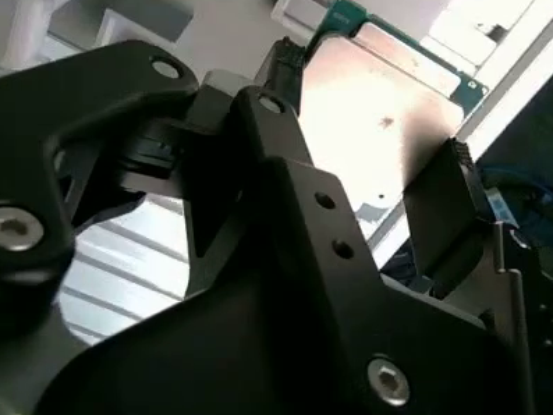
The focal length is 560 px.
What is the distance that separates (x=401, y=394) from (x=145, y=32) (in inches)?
9.00

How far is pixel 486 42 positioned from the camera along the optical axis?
285 mm

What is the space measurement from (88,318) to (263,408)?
16.39 inches

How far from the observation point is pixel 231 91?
12.4cm

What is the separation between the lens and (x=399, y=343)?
0.236 ft

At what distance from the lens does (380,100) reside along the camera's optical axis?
0.143m

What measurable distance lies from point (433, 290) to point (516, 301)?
36 mm

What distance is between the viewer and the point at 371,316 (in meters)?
0.073

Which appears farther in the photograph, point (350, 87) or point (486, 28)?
point (486, 28)

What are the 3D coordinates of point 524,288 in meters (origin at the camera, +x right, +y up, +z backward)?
(0.047, -0.015, -0.101)

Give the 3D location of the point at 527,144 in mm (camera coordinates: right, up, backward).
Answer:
(563, 143, -1197)

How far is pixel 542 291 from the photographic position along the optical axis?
10.4 centimetres

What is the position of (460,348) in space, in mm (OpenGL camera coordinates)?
(30, -23, -88)

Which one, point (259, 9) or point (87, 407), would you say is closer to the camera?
point (87, 407)

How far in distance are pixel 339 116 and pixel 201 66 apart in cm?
17.4

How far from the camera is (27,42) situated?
6.34 inches

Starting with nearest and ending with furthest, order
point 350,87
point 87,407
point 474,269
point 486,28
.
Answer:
point 87,407, point 474,269, point 350,87, point 486,28

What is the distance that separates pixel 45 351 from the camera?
6.7 cm

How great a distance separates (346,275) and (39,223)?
4.0 cm

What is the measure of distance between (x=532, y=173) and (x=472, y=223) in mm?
1238

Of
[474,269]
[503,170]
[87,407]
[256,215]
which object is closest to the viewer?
[87,407]

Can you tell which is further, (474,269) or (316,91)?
(316,91)

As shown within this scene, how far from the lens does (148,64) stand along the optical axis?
108 mm
